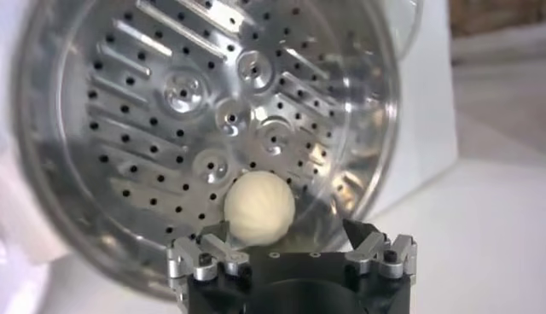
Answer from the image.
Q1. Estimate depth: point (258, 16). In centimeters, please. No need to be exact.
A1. 27 centimeters

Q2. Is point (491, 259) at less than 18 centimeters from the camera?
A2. no

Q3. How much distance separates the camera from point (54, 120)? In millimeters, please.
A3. 204 millimeters

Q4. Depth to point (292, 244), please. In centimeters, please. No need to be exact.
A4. 29 centimeters

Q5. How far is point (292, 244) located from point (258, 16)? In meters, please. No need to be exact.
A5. 0.23 meters

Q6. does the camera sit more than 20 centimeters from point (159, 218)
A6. yes

